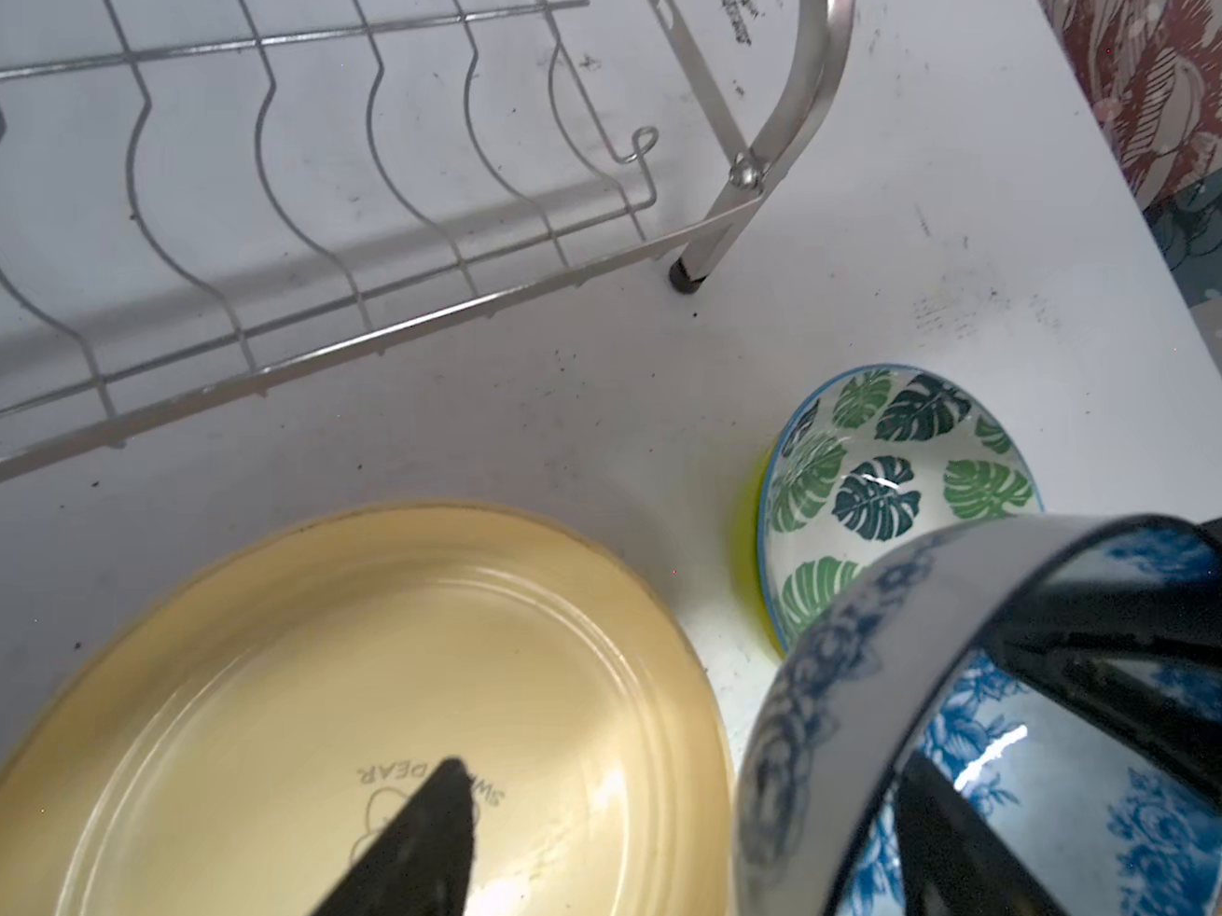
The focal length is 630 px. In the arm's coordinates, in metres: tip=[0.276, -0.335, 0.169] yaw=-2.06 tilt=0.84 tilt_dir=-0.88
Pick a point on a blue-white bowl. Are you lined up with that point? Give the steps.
Blue-white bowl: at (886, 684)
Going straight down, the gripper lands at: (520, 699)
Gap right in the picture ≈ 0.018 m
Gap up in the picture ≈ 0.014 m
Picture right, in the arm's axes = (cos(yaw), sin(yaw)) = (cos(-2.06), sin(-2.06)) = (-0.470, -0.883)
Picture up, in the arm's axes = (-sin(yaw), cos(yaw)) = (0.883, -0.470)
Move = gap right × picture right + gap up × picture up = 0.018 × (-0.470, -0.883) + 0.014 × (0.883, -0.470) = (0.004, -0.022) m
New position = tip + move = (0.276, -0.335) + (0.004, -0.022) = (0.280, -0.357) m
Distance to move = √(0.004² + (-0.022)²) = 0.022 m
Lined up (within 0.02 m)? 0.022 ≥ 0.02, so no
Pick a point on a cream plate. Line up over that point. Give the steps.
Cream plate: at (401, 637)
Going straight down, the gripper lands at: (520, 699)
Gap right in the picture ≈ -0.040 m
Gap up in the picture ≈ 0.020 m
Picture right, in the arm's axes = (cos(yaw), sin(yaw)) = (cos(-2.06), sin(-2.06)) = (-0.470, -0.883)
Picture up, in the arm's axes = (-sin(yaw), cos(yaw)) = (0.883, -0.470)
Move = gap right × picture right + gap up × picture up = -0.040 × (-0.470, -0.883) + 0.020 × (0.883, -0.470) = (0.036, 0.026) m
New position = tip + move = (0.276, -0.335) + (0.036, 0.026) = (0.312, -0.309) m
Distance to move = √(0.036² + 0.026²) = 0.044 m
Lined up before moving (within 0.02 m)? 0.044 ≥ 0.02, so no
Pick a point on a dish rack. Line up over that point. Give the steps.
Dish rack: at (109, 225)
Going straight down, the gripper lands at: (520, 699)
Gap right in the picture ≈ -0.146 m
Gap up in the picture ≈ 0.146 m
Picture right, in the arm's axes = (cos(yaw), sin(yaw)) = (cos(-2.06), sin(-2.06)) = (-0.470, -0.883)
Picture up, in the arm's axes = (-sin(yaw), cos(yaw)) = (0.883, -0.470)
Move = gap right × picture right + gap up × picture up = -0.146 × (-0.470, -0.883) + 0.146 × (0.883, -0.470) = (0.198, 0.060) m
New position = tip + move = (0.276, -0.335) + (0.198, 0.060) = (0.474, -0.275) m
Distance to move = √(0.198² + 0.060²) = 0.207 m
Lined up before moving (within 0.02 m)? 0.207 ≥ 0.02, so no
